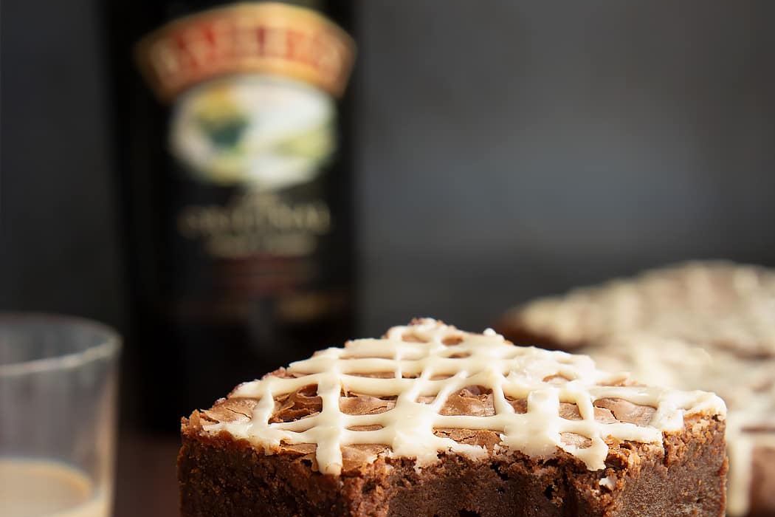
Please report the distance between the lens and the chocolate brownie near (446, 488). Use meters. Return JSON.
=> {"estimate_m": 0.320}
